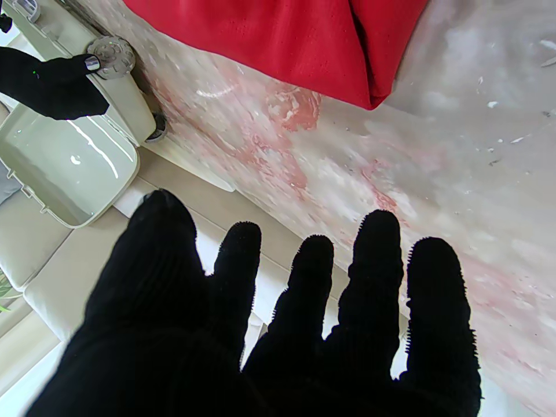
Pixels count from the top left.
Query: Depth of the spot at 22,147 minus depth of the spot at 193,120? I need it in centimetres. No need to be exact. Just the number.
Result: 21
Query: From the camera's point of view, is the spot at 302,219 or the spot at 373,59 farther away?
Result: spot at 302,219
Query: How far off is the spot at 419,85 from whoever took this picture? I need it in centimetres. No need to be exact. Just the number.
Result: 16
